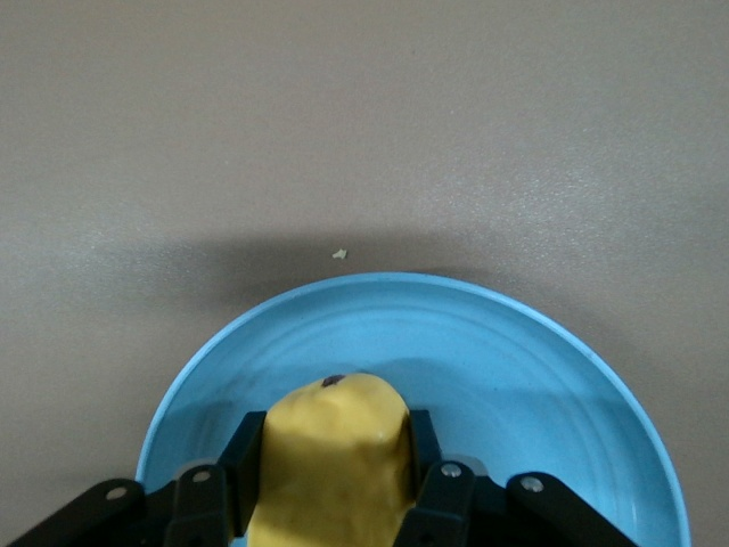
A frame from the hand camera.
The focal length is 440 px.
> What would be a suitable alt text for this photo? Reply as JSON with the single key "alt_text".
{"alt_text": "Black gripper fingers on either side of a rounded yellow object over a blue plate on a greyish surface"}
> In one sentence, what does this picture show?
A black two-fingered gripper is around a smooth yellow object with a dark spot on its end, above a round blue plate on a plain greyish-beige surface.
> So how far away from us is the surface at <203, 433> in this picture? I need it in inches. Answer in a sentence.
That's 6.9 inches.
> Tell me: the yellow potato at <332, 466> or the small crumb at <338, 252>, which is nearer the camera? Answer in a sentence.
The yellow potato is the nearer one.
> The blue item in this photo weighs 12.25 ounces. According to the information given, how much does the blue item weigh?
12.25 ounces
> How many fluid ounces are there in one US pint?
16 fluid ounces
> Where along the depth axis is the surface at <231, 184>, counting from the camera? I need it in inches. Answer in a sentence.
That's 7.0 inches.
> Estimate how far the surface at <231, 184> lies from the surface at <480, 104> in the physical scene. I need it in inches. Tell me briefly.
Roughly 4.0 inches.
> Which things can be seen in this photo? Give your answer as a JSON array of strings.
["blue plate", "yellow rounded object with a dark spot", "black gripper fingers", "small pale crumb", "greyish-beige surface"]
